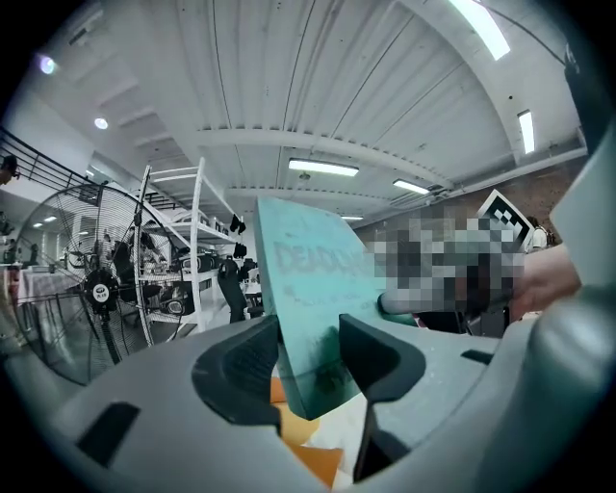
What's the range from the camera to the surface at [306, 180]?
Options: 0.5 metres | 1.5 metres | 0.9 metres | 2.6 metres
2.6 metres
Can you measure the surface at [306, 180] to the surface at [431, 180]?
Options: 0.7 metres | 0.4 metres | 1.5 metres | 3.0 metres
3.0 metres
Say the depth of the surface at [362, 152].
Options: 2.2 metres | 16.5 metres | 4.2 metres | 8.4 metres
2.2 metres
please estimate depth for the surface at [258, 149]
Options: 2.2 metres | 7.9 metres | 3.3 metres | 5.1 metres
2.2 metres
How far away does the surface at [226, 292] sit from the point where this was shot?
Options: 0.8 metres | 1.3 metres
1.3 metres
How far is the surface at [225, 119] from where the picture was taken?
Options: 0.9 metres | 0.6 metres | 1.4 metres | 2.1 metres
1.4 metres
what is distance of the surface at [282, 162] to the camera
Options: 12.0 metres | 2.6 metres | 5.6 metres
2.6 metres
From the camera, how far is the surface at [431, 180]?
Options: 1.6 metres | 2.7 metres
2.7 metres
